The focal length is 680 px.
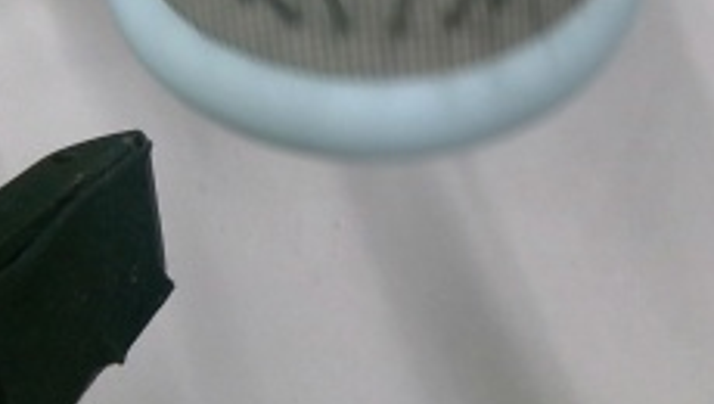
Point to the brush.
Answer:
[367, 97]

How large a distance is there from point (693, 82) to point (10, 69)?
18.8cm

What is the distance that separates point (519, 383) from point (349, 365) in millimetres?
44

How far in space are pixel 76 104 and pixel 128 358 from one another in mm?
71

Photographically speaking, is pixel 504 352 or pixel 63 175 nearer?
pixel 63 175

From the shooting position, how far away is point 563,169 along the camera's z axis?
0.17m

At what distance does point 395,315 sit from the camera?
0.18 metres

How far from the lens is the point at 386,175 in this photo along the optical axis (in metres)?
0.18

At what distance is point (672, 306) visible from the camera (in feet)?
0.55

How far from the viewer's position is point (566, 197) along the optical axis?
17.3cm

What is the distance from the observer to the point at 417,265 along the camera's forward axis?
17.9 centimetres

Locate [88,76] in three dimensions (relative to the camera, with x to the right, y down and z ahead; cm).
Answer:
(-7.4, -3.5, 19.4)

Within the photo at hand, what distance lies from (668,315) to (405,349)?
6.8 centimetres

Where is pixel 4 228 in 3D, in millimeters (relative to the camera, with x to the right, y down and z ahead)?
(-34, 2, 70)

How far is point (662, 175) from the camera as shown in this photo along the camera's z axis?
0.17 metres

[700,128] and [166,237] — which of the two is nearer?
[700,128]

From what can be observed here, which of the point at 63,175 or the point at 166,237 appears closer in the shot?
the point at 63,175

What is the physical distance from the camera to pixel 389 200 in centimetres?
18.0
